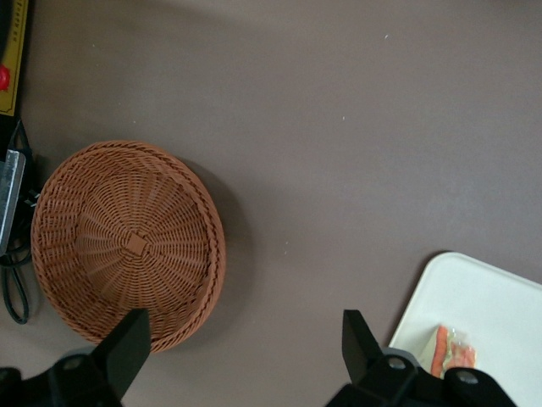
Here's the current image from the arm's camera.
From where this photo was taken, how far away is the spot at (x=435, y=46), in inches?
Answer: 15.9 in
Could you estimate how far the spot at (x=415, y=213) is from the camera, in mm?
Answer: 424 mm
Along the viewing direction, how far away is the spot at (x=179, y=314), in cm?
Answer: 46.7 cm
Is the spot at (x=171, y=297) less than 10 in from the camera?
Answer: nope
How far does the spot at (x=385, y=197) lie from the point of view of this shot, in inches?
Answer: 16.9 in
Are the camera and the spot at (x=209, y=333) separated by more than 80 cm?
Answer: nope
